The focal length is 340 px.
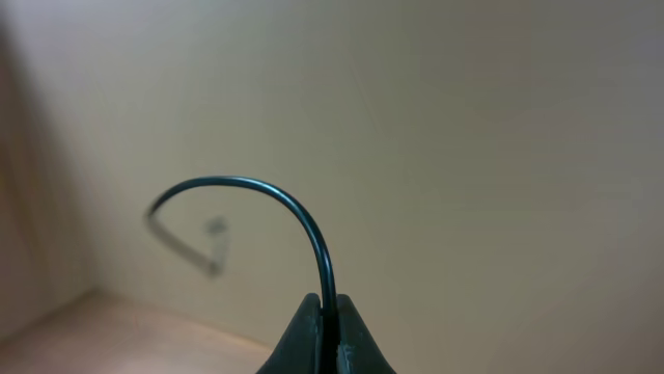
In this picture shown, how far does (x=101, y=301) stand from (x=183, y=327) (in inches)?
11.17

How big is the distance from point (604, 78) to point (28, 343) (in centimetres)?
122.0

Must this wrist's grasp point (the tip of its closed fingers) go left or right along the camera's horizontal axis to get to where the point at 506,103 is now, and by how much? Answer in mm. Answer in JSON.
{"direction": "right", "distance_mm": 228}

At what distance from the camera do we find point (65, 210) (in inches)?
34.48

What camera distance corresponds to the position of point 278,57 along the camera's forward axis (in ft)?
1.717

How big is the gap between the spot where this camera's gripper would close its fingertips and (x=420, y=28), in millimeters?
433

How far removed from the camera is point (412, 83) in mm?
463

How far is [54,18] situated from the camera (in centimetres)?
67.5

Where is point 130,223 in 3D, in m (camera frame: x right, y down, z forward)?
(-0.489, 0.094, 0.823)

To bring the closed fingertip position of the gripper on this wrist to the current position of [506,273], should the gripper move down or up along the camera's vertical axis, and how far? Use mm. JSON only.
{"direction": "down", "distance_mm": 98}

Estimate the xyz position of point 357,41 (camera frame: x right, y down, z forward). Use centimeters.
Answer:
(4.0, -20.3, 47.0)

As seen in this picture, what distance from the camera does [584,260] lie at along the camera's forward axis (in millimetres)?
457

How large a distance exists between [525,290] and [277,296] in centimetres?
46.3

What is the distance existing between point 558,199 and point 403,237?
0.731ft

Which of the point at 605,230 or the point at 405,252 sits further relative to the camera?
the point at 405,252

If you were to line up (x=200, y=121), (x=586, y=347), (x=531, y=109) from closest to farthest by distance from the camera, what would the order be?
(x=531, y=109)
(x=586, y=347)
(x=200, y=121)

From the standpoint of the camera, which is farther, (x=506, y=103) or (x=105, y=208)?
(x=105, y=208)

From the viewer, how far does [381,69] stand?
1.548ft

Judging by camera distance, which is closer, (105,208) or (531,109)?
(531,109)

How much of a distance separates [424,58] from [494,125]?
127 mm

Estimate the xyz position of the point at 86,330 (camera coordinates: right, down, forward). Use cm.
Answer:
(-60.6, 36.3, 83.3)

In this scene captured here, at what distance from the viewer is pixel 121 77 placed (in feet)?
2.181

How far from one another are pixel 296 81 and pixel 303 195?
0.637 feet

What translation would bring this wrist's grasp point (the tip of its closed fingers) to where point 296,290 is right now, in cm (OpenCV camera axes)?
(-6.6, 17.8, 59.1)

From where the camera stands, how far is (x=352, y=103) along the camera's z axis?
504 millimetres

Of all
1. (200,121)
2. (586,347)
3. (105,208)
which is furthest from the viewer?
(105,208)

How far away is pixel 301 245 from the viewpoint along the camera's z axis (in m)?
0.639
